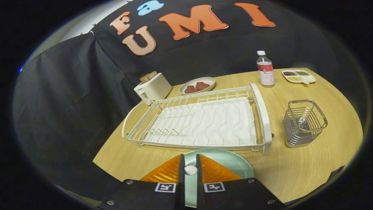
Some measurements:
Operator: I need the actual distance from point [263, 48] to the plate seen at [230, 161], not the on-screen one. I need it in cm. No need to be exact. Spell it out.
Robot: sixty-five centimetres
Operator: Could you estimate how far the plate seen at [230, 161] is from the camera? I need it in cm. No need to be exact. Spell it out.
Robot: twenty-three centimetres
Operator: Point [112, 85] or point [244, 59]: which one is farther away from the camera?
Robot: point [112, 85]
